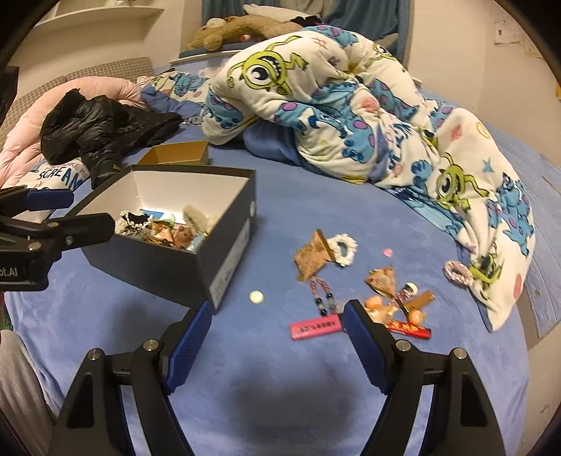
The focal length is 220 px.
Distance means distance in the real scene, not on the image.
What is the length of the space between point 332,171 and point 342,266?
1.114ft

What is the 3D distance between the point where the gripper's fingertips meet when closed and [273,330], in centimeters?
15.6

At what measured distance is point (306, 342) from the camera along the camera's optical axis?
253mm

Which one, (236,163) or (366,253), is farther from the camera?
(236,163)

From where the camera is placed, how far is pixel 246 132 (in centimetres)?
66.4

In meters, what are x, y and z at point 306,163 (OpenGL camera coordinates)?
(0.093, 0.239, -0.619)

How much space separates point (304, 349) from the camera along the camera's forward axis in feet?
0.804

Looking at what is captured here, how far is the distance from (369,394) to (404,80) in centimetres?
85.5

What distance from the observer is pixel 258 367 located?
226 mm

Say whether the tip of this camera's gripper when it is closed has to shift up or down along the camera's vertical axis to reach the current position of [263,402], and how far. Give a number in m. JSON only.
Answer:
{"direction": "down", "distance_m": 0.143}

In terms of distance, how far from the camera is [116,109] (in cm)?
62.5

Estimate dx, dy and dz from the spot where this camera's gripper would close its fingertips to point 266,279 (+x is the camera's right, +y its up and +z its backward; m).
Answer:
(-0.017, -0.019, -0.197)

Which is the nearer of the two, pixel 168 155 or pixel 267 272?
pixel 267 272

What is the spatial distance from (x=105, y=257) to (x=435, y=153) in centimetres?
85.7

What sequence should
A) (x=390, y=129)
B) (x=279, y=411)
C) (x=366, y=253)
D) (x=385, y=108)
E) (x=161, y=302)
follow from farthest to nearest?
1. (x=385, y=108)
2. (x=390, y=129)
3. (x=366, y=253)
4. (x=161, y=302)
5. (x=279, y=411)

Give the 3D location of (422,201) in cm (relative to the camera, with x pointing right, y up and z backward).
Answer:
(42.8, 12.1, -51.7)

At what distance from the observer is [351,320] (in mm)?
98

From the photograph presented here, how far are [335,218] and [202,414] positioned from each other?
1.407ft

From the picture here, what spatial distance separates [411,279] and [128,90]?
60.11 inches

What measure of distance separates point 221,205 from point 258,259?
13.0 cm

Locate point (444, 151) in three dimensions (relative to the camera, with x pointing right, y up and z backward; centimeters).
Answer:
(50.9, 27.7, -45.9)

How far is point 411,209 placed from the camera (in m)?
0.509

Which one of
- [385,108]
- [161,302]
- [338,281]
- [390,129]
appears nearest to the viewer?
[161,302]

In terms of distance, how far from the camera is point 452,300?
0.291 metres

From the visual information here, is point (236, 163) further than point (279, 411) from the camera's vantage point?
Yes

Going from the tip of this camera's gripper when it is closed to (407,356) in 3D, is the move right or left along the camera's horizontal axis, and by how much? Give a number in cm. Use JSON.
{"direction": "right", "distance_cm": 4.8}

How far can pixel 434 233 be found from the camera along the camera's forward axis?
0.435 m
